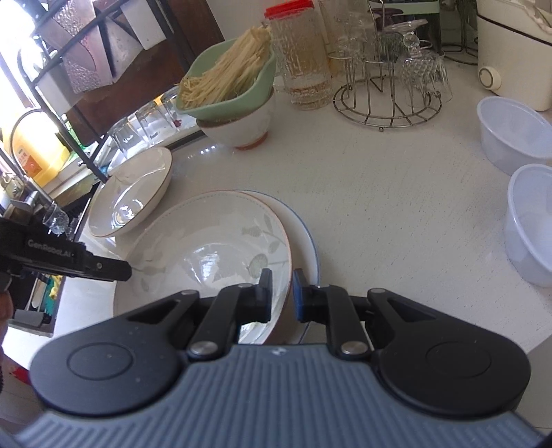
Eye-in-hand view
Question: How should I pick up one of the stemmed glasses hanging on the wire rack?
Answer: Grip it gently and lift it clear of the rack without knocking the other glasses.

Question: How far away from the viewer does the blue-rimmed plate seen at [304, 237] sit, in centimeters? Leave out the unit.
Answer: 18.2

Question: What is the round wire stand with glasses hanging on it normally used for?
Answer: Holding and drying drinking glasses

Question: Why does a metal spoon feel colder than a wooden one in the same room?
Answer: Metal conducts heat away from your hand faster than wood does.

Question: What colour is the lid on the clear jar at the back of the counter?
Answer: Red

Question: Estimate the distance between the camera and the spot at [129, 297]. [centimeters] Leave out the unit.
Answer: 18.2

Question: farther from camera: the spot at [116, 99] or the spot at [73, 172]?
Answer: spot at [73, 172]

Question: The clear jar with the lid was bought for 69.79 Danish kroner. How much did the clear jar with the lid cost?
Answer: 69.79 Danish kroner

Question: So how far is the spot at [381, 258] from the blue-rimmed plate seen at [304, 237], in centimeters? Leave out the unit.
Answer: 7.4

